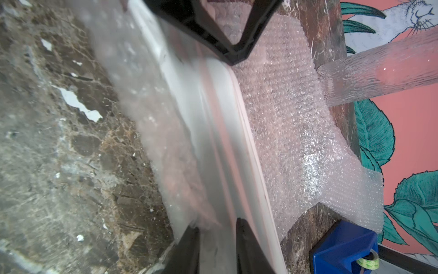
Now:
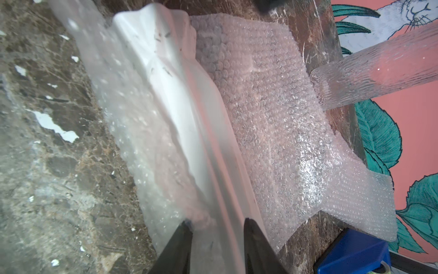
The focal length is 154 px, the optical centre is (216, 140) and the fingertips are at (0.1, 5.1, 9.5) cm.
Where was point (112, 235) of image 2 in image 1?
[132, 215]
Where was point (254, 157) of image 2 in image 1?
[264, 148]
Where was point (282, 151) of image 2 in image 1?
[288, 144]
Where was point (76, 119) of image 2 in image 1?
[99, 99]
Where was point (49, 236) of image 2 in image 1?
[75, 212]
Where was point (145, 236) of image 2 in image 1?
[163, 217]
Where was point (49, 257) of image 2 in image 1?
[74, 232]
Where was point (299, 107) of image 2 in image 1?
[306, 102]
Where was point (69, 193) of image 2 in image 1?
[93, 172]
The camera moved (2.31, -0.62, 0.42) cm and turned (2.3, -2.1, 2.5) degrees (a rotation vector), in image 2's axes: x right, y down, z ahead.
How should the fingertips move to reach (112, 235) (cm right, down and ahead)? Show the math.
Match in image 1: (132, 215)
Lens distortion: small
With the camera's turn undone = (132, 215) rotated by (-2.3, 2.1, -2.5) degrees = (141, 225)
Disparity in x = 141 − 112 = 29 px
Pixels from centre = 141 − 216 = -75 px
Depth = (focal length × move right − pixels from centre × move ahead) / disparity = (154 × 2.31 − (-75) × 0.42) / 29 = (355.74 − (-31.5)) / 29 = 387.24 / 29 = 13.4 cm
Right of the camera ≈ -9.2 cm
Down from the camera ≈ 7.8 cm
Offset = (right, down, depth) − fingertips = (-9.2, 7.8, 13.4) − (0.1, 5.1, 9.5) = (-9.3, 2.7, 3.9) cm
If I closed now, would that point be between the fingertips? no
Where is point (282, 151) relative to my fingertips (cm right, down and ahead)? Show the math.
Match in image 1: (288, 144)
Lens distortion: small
With the camera's turn undone = (288, 144) rotated by (-2.3, 2.1, -2.5) degrees = (295, 147)
Disparity in x = 295 − 282 = 13 px
Pixels from centre = 295 − 216 = 79 px
Depth = (focal length × move right − pixels from centre × move ahead) / disparity = (154 × 2.31 − 79 × 0.42) / 13 = (355.74 − 33.18) / 13 = 322.56 / 13 = 24.8 cm
Right of the camera = (x − centre x) × depth / focal length = (282 − 216) × 24.8 / 154 = 10.6 cm
Down from the camera = (y − centre y) × depth / focal length = (151 − 140) × 24.8 / 154 = 1.8 cm
Offset = (right, down, depth) − fingertips = (10.6, 1.8, 24.8) − (0.1, 5.1, 9.5) = (10.5, -3.3, 15.3) cm
If I closed now, would that point be between the fingertips? no
